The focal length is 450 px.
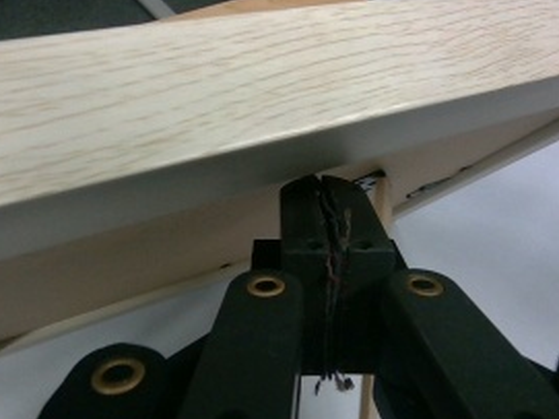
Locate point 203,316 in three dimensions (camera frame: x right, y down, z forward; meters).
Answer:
(-0.040, 0.056, 0.235)

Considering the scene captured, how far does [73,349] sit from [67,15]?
5.273 feet

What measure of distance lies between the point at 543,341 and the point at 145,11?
1671mm

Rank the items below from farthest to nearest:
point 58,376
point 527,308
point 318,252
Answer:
point 527,308
point 58,376
point 318,252

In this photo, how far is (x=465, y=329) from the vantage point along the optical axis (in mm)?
62

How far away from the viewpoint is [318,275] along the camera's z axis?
0.264 feet

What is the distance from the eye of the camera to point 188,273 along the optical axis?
0.227 m

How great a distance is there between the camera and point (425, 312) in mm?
67

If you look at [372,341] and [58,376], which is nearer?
[372,341]

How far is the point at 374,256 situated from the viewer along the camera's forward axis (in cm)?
7.9

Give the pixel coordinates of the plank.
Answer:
(252, 87)

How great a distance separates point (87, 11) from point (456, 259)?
5.400 ft

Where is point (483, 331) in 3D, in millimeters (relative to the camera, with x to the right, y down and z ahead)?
(28, 17, 62)

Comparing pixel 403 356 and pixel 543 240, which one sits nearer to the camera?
pixel 403 356

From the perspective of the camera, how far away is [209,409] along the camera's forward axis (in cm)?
5.0

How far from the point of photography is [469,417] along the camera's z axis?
0.049 metres

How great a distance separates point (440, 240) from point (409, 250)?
25mm

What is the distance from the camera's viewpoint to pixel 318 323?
83 mm
